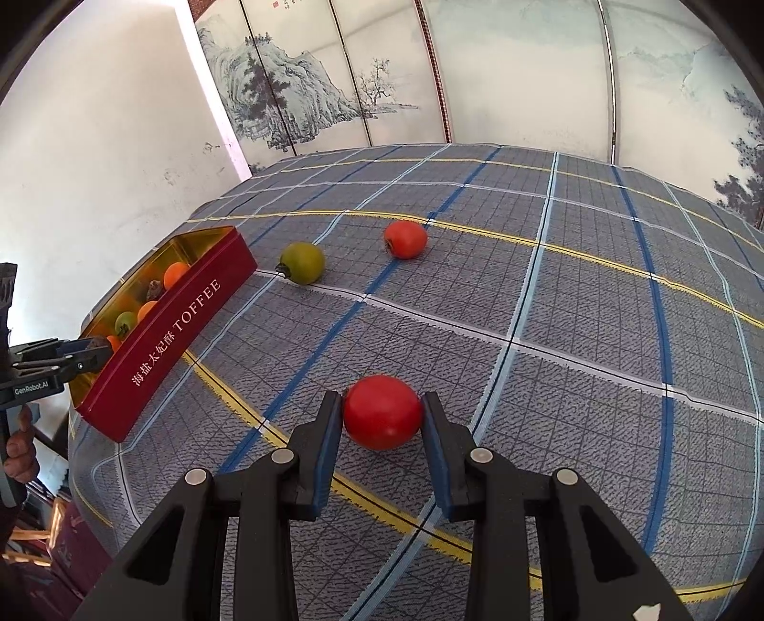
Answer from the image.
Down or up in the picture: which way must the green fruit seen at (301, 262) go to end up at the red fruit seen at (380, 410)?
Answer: Down.
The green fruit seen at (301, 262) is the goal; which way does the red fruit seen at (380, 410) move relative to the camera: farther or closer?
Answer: Farther.
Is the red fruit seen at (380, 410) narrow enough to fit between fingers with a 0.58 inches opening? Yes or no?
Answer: No.
